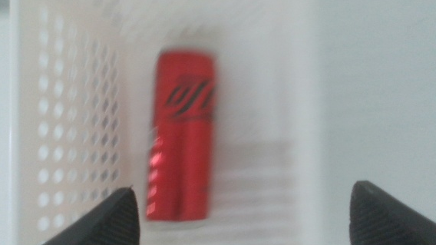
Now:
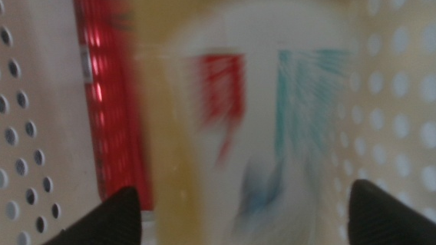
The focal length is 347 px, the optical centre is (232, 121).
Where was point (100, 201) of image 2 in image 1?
[143, 222]
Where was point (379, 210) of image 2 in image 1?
on the gripper
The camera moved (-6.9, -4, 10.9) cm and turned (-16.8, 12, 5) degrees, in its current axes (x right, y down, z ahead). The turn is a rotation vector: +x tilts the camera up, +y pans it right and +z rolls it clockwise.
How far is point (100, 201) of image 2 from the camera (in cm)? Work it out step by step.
Same point in image 1: (143, 222)
Lens distortion: small
Corrected for the turn = (143, 222) rotated by (16.8, -12, -5) degrees = (71, 132)
Disparity in y = 132 - 201 = -69 px
Pixels from centre = 132 - 121 = 11 px
Depth = (focal length * move down - pixels from centre * move ahead) / disparity = (347 * (-4) - 11 * 10.9) / (-69) = (-1388 - 119.9) / (-69) = -1507.9 / (-69) = 21.9 cm
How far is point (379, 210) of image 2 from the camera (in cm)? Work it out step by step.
Same point in image 1: it moves with the camera, so can't triangulate
Depth by eye ~ 9.7 cm
